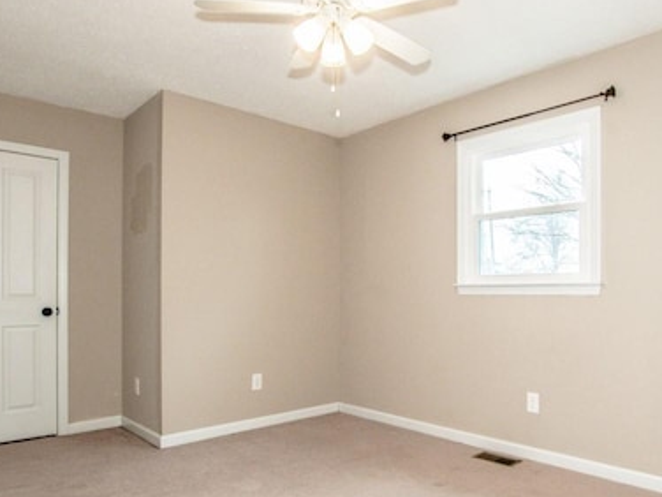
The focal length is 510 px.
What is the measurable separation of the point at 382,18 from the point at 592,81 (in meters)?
1.30

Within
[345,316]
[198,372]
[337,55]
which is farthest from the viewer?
[345,316]

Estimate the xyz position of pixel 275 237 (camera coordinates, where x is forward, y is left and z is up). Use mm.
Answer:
(4425, 436, 83)

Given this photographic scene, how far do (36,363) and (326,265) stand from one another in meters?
2.35

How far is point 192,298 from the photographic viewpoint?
3947 millimetres

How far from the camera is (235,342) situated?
163 inches

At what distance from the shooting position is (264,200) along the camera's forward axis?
4385 millimetres

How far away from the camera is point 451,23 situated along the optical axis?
109 inches

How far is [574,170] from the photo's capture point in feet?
9.94

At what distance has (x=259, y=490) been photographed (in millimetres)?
2800

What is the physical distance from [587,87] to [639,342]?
1544mm

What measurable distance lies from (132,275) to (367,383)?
6.87ft

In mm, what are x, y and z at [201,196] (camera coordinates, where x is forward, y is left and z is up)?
(4047, 934, 373)

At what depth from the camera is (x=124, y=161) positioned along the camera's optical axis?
4.61 metres

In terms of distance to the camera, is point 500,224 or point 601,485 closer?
point 601,485

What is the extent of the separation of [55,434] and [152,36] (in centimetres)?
303

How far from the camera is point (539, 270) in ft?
10.4

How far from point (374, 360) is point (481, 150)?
6.43 ft

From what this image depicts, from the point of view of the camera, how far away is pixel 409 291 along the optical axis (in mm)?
4043

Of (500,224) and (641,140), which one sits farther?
(500,224)

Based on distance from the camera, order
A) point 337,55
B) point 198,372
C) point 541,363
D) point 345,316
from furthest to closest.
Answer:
point 345,316
point 198,372
point 541,363
point 337,55

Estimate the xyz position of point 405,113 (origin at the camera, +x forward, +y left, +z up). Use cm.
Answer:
(414, -63, 108)
